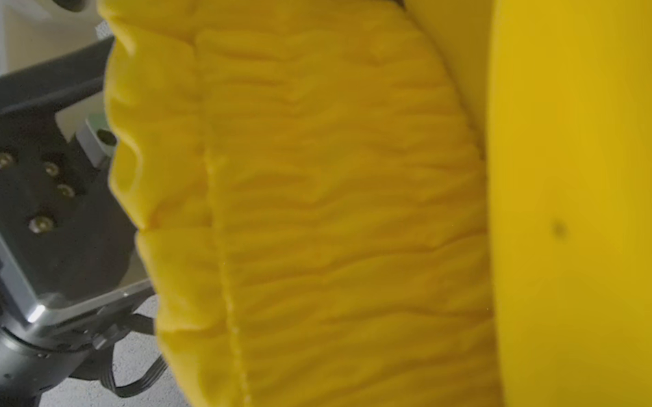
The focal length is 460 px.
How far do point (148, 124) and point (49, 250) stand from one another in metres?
0.088

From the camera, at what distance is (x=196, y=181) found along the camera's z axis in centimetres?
6.9

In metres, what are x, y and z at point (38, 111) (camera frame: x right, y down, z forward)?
(-0.080, -0.025, 0.146)

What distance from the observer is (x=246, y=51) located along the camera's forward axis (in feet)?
0.234

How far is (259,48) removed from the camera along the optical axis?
7.2 cm

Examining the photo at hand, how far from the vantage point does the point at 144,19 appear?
0.071m

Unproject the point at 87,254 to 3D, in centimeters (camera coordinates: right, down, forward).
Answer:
(-6.5, 1.3, 14.1)

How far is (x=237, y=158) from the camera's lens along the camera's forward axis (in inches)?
2.67

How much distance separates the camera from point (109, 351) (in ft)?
0.824

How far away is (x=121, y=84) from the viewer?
6.9 cm

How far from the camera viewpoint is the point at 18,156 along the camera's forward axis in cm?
14.2

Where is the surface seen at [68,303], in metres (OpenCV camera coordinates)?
(-0.069, 0.026, 0.140)

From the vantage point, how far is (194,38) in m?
0.071
